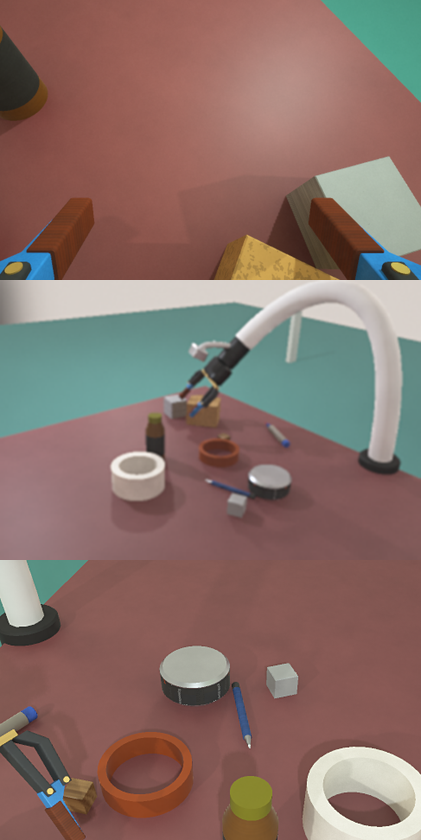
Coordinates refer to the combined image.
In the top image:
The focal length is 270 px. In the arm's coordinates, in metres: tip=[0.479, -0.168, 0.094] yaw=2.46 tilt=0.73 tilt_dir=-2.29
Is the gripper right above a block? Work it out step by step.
Block: at (369, 206)
Going straight down, the gripper lands at: (195, 227)
Error right in the picture: about 0.089 m
Error up in the picture: about 0.005 m
Picture right, in the arm's axes = (cos(yaw), sin(yaw)) = (cos(2.46), sin(2.46)) = (-0.777, 0.630)
Picture up, in the arm's axes = (-sin(yaw), cos(yaw)) = (-0.630, -0.777)
Move = error right * picture right + error up * picture up = 0.089 * (-0.777, 0.630) + 0.005 * (-0.630, -0.777) = (-0.072, 0.052) m
New position = tip + move = (0.479, -0.168) + (-0.072, 0.052) = (0.407, -0.116) m
Length of the move = sqrt((-0.072)^2 + 0.052^2) = 0.089 m
Lined up (within 0.02 m)? 0.089 >= 0.02, so no
